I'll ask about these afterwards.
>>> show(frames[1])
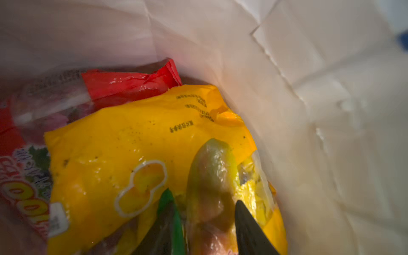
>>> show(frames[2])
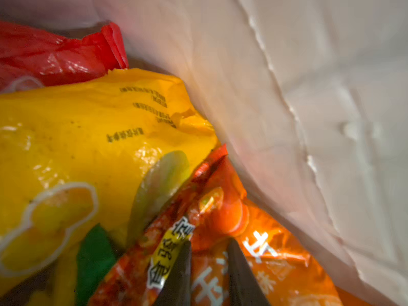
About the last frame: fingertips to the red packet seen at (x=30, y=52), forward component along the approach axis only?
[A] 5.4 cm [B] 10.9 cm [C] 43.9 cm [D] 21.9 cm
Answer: A
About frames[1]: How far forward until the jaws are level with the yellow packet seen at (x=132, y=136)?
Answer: 1.2 cm.
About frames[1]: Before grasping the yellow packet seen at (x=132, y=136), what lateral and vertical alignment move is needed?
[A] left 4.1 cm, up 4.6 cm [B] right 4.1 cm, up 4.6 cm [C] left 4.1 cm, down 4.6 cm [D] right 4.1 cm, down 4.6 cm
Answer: A
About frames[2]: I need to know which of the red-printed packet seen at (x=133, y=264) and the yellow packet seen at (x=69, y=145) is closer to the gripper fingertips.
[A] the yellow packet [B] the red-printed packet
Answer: B
